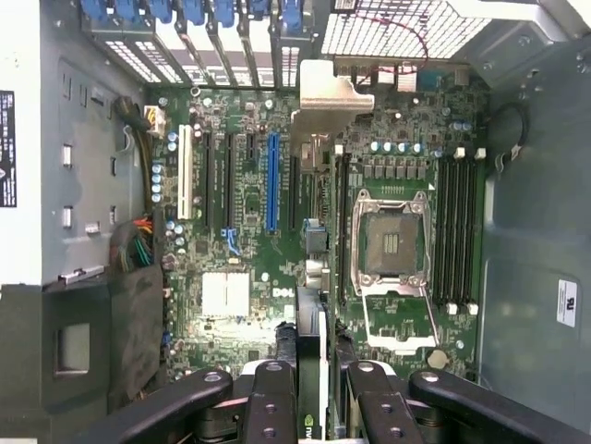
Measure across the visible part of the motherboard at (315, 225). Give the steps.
Physical span ≈ 30.2 cm
Edges: (167, 227), (480, 223)
Span in the image = √((480 - 167)² + (227 - 223)²) = 313 px
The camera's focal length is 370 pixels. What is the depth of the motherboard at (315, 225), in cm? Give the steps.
Distance from the camera = focal length × physical span / span in the image = 370 × 30.2 / 313 = 35.7 cm
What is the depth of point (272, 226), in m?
0.343
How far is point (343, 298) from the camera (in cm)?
35.3
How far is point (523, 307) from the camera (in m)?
0.293
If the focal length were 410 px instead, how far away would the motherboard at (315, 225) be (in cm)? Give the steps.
Distance from the camera = focal length × physical span / span in the image = 410 × 30.2 / 313 = 39.6 cm
